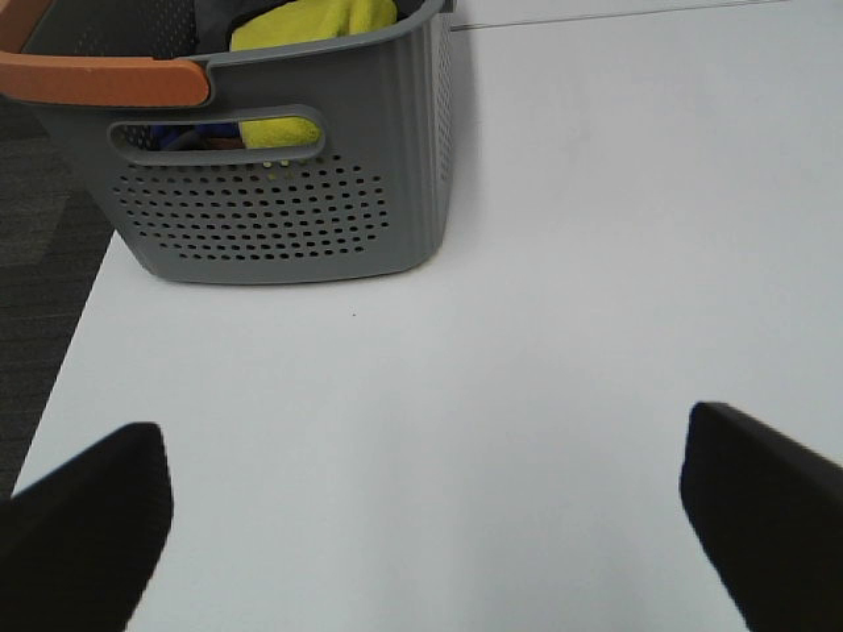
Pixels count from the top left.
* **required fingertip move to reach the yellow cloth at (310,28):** Left by 73 mm, then up by 80 mm, then forward by 411 mm.
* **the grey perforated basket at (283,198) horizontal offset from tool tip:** Left by 78 mm.
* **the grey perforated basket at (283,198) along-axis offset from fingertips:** 288 mm.
